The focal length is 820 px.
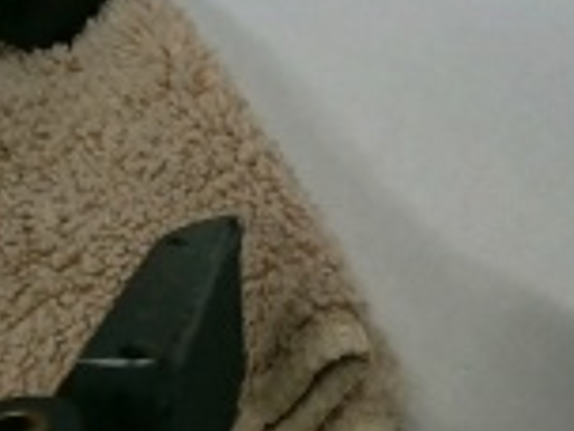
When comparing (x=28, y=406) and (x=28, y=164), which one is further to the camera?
(x=28, y=164)

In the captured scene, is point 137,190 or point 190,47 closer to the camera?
point 137,190

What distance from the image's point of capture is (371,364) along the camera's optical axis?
4.23 inches

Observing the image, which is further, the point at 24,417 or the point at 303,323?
the point at 303,323

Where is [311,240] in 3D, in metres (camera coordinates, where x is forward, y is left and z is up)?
(0.109, -0.004, -0.003)

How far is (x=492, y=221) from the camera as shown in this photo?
13.4 cm

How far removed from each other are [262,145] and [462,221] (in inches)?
1.42

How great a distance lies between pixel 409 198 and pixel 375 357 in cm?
3.3

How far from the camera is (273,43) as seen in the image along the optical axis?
16.8 cm

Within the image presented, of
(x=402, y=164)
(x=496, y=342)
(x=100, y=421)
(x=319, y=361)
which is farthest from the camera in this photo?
(x=402, y=164)

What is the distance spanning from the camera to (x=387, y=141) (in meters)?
0.148

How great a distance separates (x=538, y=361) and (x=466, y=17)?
7.1 cm

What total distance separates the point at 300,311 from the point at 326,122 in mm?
62

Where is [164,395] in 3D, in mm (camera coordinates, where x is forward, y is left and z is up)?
(67, 10, -14)

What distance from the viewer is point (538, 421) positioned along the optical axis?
4.57 inches

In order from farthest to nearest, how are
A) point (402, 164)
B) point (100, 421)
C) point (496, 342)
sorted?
point (402, 164) > point (496, 342) > point (100, 421)

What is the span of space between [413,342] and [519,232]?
2.5cm

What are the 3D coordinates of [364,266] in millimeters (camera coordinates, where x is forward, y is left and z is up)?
(137, -13, -9)

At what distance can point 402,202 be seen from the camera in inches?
5.54

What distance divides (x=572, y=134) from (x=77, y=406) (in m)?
0.100

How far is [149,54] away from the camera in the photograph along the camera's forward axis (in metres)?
0.152

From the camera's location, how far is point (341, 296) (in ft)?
0.329

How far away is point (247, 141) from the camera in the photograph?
127 mm
